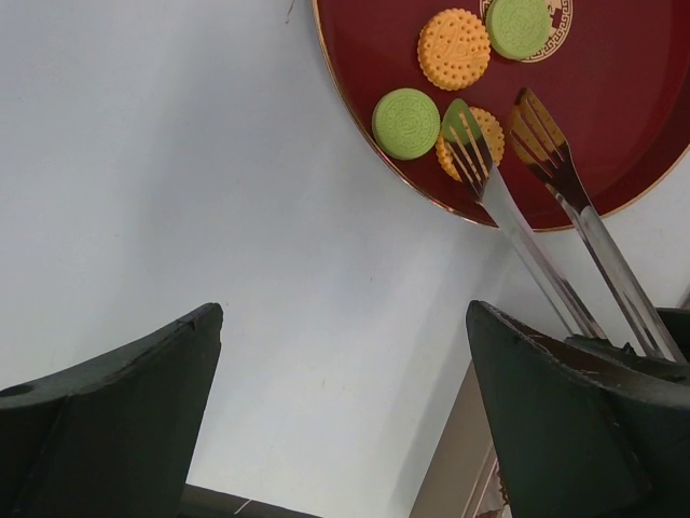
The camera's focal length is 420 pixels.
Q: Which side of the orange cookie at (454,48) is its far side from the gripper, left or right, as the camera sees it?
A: right
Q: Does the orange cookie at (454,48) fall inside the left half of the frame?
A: no
